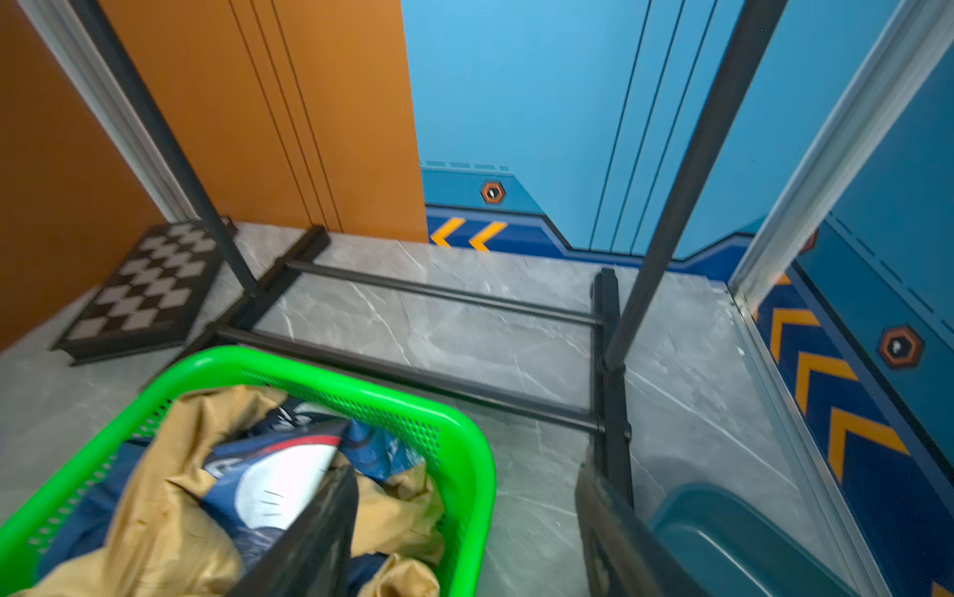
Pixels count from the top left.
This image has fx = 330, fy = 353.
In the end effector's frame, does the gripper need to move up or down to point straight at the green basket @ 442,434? Go down.
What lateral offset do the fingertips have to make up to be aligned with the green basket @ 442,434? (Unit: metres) Estimate: 0.026m to the left.
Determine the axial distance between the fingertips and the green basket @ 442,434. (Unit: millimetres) Looks like 173mm.
